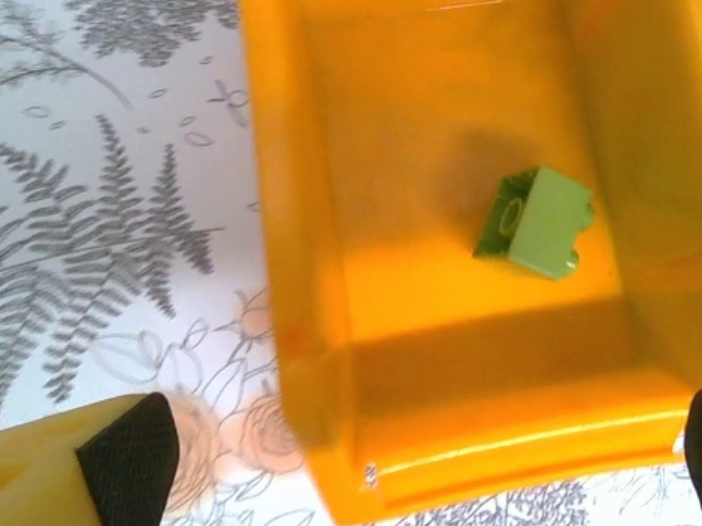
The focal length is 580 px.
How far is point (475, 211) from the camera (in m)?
0.21
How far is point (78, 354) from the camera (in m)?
0.20
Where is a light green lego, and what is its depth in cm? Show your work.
Location: (538, 214)
Edge pixels: (522, 267), (554, 170)
Apparent span = sqrt((554 - 522)^2 + (267 - 170)^2) = 102 px
Real span: about 3.1 cm
Distance from the camera = focal length * real span / apparent span = 580 * 3.1 / 102 = 17.6 cm
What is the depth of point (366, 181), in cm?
21.1
